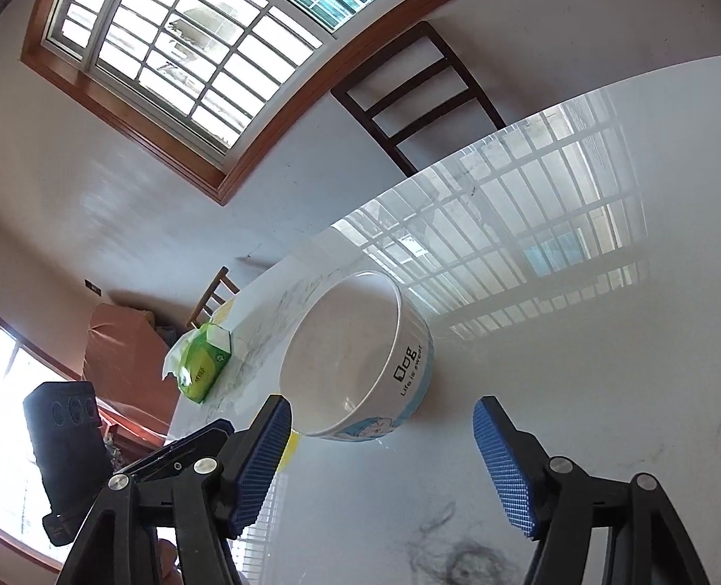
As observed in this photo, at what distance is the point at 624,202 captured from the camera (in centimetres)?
15.8

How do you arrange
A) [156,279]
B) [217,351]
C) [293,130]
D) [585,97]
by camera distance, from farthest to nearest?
[156,279] > [293,130] > [217,351] > [585,97]

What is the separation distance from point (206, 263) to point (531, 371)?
1704mm

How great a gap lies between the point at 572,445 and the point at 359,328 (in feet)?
0.558

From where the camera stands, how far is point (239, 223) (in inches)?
51.91

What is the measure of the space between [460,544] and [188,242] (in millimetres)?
1680

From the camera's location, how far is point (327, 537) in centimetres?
18.6

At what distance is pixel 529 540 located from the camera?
0.103 metres

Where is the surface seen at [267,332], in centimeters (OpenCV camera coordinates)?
(-14.0, 5.8, 47.1)

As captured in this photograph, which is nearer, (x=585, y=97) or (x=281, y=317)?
(x=585, y=97)

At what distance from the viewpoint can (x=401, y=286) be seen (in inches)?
11.43

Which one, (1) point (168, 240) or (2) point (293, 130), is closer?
(2) point (293, 130)

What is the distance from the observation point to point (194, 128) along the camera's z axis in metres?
1.153

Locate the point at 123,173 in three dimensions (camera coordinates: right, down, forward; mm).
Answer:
(-1112, -577, 1143)

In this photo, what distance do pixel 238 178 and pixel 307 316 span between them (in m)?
1.083

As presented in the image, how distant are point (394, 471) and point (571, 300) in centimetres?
15.4

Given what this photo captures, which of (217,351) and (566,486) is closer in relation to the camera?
(566,486)

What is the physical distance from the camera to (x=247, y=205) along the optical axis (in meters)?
1.231

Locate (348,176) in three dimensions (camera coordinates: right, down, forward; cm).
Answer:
(-4.4, -39.6, 105.9)

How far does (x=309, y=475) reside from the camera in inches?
9.39

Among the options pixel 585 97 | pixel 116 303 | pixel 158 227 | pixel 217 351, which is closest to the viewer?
pixel 585 97

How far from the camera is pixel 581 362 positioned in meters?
0.137

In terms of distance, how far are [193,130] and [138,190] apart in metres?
0.392
